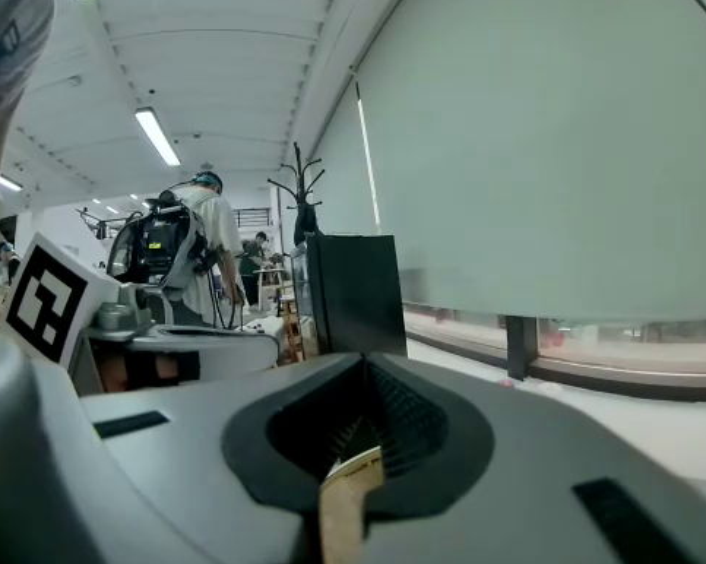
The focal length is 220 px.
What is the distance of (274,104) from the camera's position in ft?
6.66

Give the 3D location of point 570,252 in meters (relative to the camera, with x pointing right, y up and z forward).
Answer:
(0.622, 0.063, 0.462)

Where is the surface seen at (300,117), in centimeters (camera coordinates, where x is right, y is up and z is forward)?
(-63.0, 181.9, 204.6)

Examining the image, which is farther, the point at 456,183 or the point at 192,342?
the point at 456,183

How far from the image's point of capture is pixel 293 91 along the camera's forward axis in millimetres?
1864

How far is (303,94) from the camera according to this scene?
183.0 cm

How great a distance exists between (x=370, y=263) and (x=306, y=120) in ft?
7.25

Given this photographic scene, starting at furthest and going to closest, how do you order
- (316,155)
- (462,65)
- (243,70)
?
(316,155)
(243,70)
(462,65)

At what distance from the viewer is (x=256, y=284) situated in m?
4.28

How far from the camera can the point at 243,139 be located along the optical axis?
2601mm

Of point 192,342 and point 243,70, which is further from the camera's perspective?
point 243,70

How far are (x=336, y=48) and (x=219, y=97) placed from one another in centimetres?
146.8

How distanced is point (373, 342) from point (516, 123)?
976 mm

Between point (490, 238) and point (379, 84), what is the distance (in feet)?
4.19

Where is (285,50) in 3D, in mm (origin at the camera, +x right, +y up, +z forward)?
(-665, 2033, 1308)

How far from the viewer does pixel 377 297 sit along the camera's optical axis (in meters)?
0.92

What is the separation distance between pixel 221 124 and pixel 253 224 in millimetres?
3128

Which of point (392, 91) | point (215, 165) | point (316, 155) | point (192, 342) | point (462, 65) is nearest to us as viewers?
point (192, 342)

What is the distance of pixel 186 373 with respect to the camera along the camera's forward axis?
122 millimetres

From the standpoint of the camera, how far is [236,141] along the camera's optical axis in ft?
8.55

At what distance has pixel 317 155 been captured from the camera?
2532 millimetres

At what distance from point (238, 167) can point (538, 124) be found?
418.7 cm

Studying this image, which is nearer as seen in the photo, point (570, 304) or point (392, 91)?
point (570, 304)
